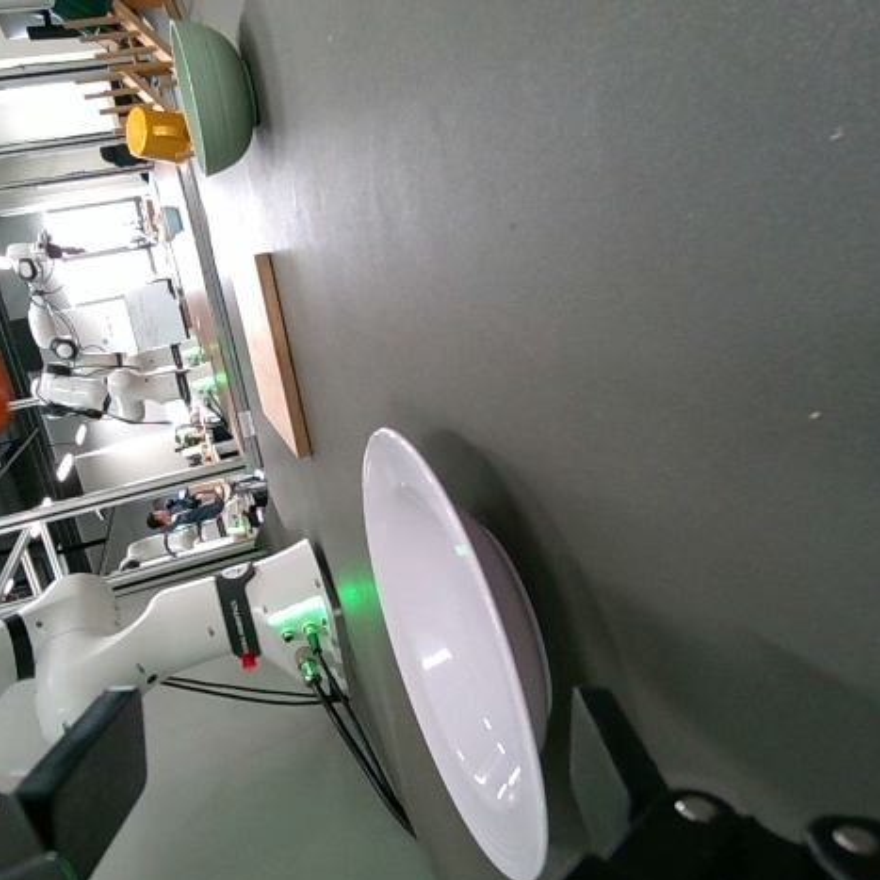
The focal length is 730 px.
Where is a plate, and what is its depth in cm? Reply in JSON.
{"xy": [464, 632], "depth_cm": 39.8}
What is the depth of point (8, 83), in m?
1.863
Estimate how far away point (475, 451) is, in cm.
34.1
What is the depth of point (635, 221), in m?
0.187
